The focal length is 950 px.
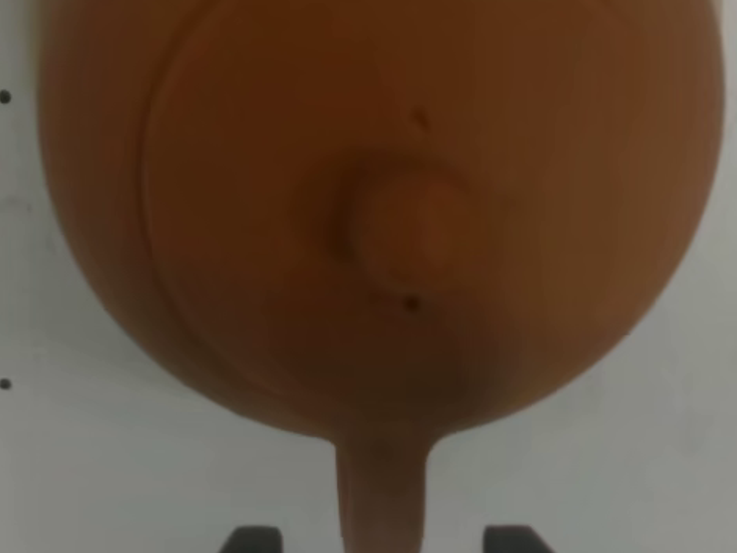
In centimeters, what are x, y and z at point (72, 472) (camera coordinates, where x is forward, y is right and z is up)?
(20.9, -6.5, -4.3)

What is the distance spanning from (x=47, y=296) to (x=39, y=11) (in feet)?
0.183

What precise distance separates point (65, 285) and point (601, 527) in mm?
135

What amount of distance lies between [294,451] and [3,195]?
0.082m

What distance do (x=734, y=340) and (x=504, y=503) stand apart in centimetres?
6.4

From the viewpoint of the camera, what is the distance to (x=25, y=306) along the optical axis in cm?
18.9

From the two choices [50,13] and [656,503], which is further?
[656,503]

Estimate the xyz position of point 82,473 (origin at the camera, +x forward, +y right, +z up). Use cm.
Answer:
(20.9, -6.3, -4.4)

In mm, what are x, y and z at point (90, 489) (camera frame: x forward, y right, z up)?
(211, -62, -48)

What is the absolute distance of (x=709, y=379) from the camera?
0.207m

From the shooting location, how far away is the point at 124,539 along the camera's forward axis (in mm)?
218

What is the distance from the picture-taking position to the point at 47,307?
18.9cm

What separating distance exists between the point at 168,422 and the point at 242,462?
1.9 centimetres

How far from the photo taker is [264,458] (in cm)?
21.1

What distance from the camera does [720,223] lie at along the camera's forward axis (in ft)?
0.618

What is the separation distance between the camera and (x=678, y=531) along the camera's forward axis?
0.228m

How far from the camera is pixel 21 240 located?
0.182 m

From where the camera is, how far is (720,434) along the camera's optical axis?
21.4 centimetres

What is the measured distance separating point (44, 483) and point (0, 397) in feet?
0.079

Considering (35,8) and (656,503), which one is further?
(656,503)
